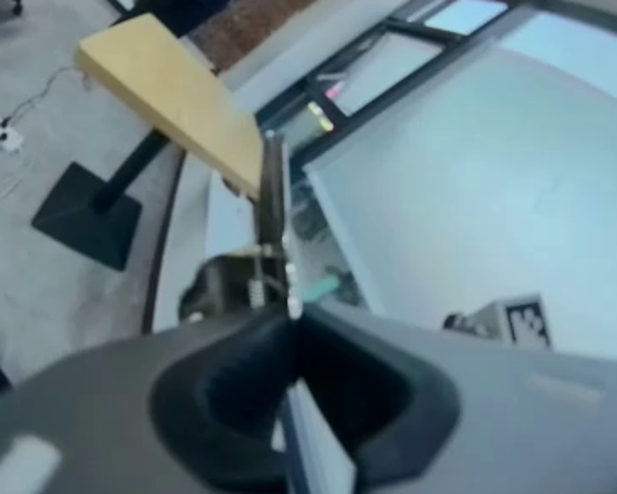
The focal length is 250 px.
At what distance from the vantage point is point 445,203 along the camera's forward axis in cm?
90.7

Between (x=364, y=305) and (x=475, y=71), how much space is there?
130.0 centimetres

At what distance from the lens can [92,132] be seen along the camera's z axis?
95.2 cm

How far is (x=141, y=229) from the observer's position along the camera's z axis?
3.538 ft

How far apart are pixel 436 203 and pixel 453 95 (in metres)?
0.649

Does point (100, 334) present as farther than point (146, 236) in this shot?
No

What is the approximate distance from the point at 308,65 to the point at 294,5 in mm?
1142

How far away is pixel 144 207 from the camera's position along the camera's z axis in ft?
3.754

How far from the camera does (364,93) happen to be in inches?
51.23

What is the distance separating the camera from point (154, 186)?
125.5cm

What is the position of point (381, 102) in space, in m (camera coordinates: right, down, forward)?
(0.398, -0.738, 1.166)

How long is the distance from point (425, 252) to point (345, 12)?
156.5cm

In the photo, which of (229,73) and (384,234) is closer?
(384,234)

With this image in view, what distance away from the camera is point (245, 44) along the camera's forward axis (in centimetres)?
180.1

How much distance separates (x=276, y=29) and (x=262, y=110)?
47.04 inches

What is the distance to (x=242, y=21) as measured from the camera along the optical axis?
63.26 inches

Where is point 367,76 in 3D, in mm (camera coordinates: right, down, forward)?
(394, -1041, 1340)

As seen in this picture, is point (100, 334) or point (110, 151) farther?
point (110, 151)

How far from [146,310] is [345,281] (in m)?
0.794

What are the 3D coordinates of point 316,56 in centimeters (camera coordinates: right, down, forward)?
(6.4, -108.1, 119.3)

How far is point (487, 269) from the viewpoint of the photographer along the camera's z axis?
77.3 cm

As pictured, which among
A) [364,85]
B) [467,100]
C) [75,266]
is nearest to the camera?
[75,266]

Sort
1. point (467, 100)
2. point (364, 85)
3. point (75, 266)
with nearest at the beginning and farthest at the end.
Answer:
point (75, 266), point (467, 100), point (364, 85)
